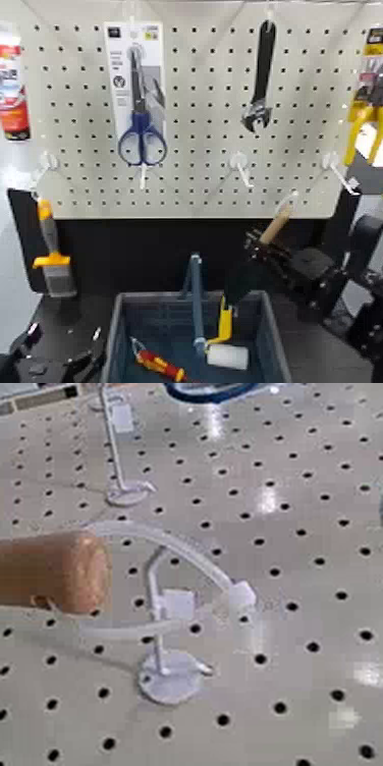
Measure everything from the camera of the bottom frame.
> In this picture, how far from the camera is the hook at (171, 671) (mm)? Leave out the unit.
243
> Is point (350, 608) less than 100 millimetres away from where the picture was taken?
no
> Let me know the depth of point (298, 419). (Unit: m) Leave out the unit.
0.41
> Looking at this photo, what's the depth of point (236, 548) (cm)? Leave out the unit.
31
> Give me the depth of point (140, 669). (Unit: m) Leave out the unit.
0.25
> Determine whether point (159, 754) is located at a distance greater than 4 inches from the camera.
yes
